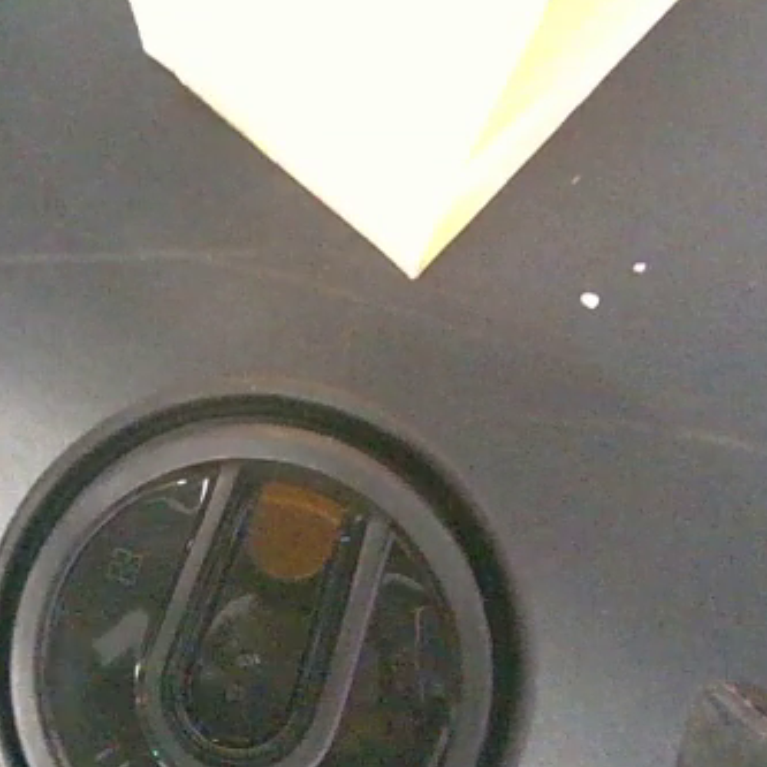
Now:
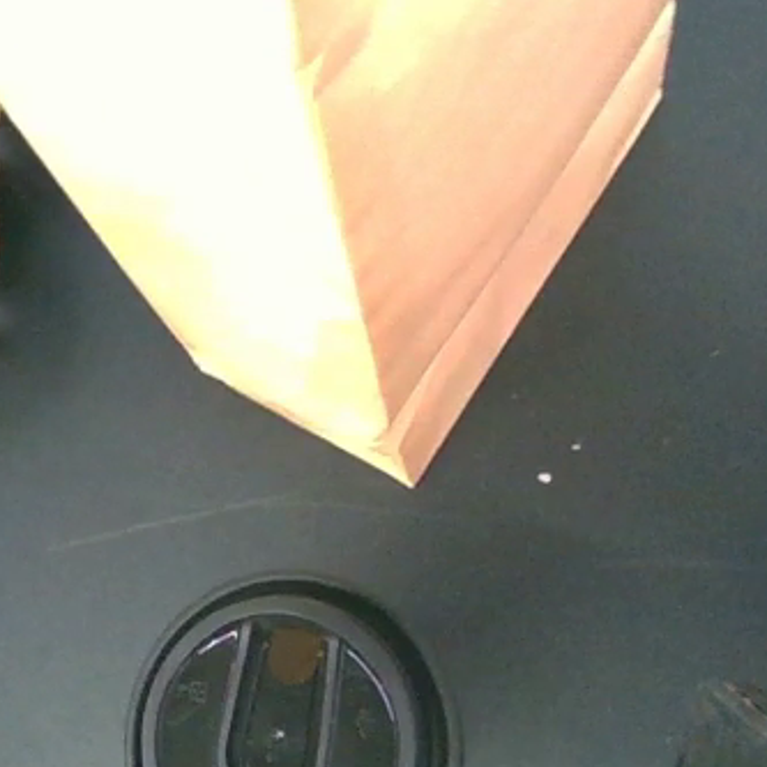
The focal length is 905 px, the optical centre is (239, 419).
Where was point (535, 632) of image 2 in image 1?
[536, 498]
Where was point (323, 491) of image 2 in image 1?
[290, 258]
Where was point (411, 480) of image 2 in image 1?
[416, 268]
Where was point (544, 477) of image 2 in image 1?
[590, 300]
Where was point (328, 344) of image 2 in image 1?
[441, 7]
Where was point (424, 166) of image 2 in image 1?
out of view
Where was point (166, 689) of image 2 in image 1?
[70, 554]
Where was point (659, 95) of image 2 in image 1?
out of view
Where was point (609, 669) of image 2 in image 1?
[617, 560]
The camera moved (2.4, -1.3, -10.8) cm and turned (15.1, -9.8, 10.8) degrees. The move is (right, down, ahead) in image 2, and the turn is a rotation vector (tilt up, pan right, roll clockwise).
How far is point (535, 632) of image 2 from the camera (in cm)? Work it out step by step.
Match in image 1: (536, 498)
Lens distortion: small
Without the rotation = (536, 498) rotated by (-15.1, 9.8, -10.8) degrees = (777, 683)
Shift in x = 777 - 535 = 242 px
Pixels from centre = 777 - 239 = 538 px
Depth = (focal length × move right - pixels from centre × move ahead) / shift = (905 × 2.4 - 538 × (-10.8)) / 242 = (2172 - (-5810.4)) / 242 = 7982.4 / 242 = 33.0 cm
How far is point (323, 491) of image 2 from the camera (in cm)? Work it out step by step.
Match in image 1: (290, 258)
Lens distortion: small
Without the rotation = (290, 258) rotated by (-15.1, 9.8, -10.8) degrees = (437, 475)
Shift in x = 437 - 323 = 114 px
Pixels from centre = 437 - 239 = 198 px
Depth = (focal length × move right - pixels from centre × move ahead) / shift = (905 × 2.4 - 198 × (-10.8)) / 114 = (2172 - (-2138.4)) / 114 = 4310.4 / 114 = 37.8 cm
